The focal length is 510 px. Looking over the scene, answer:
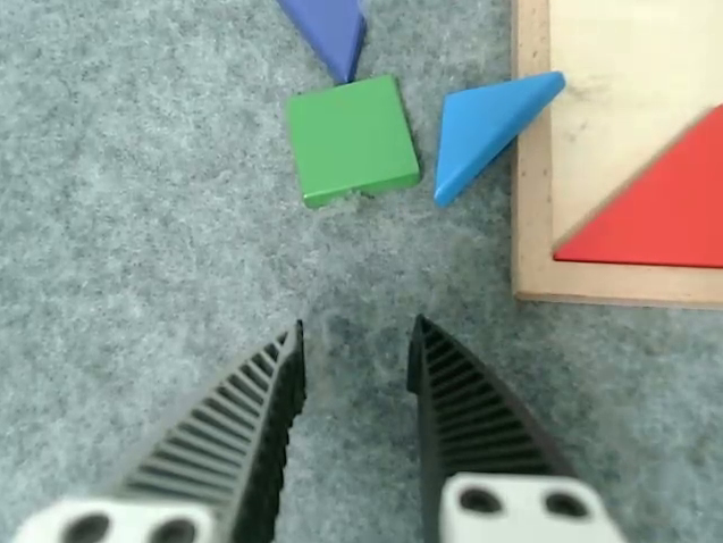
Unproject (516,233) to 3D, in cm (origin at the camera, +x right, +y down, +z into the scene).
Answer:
(4.4, -1.1, 14.6)

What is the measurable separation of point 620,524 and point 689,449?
0.027 metres

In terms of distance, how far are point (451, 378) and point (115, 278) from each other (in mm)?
113

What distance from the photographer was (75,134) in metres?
0.173

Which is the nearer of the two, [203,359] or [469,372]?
[469,372]

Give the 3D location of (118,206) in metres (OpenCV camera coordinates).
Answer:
(-0.079, -0.021, 0.167)

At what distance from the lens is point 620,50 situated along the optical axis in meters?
0.161

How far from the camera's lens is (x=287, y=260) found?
0.519 feet

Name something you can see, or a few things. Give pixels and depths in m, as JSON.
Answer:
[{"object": "dark blue triangle", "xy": [327, 28], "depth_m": 0.165}, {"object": "light blue triangle", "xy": [489, 131], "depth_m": 0.146}, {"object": "green square", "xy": [351, 138], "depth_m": 0.154}]

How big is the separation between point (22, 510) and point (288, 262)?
0.106 m

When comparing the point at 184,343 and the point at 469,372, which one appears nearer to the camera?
the point at 469,372

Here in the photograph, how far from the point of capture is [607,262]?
14.2cm

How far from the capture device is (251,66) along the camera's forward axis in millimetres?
174

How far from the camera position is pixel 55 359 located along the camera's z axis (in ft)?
0.519

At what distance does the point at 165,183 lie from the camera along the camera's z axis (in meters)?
0.167

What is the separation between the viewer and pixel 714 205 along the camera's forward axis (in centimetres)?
14.2

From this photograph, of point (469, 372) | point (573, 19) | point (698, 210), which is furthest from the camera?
point (573, 19)

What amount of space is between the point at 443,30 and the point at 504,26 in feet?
0.065
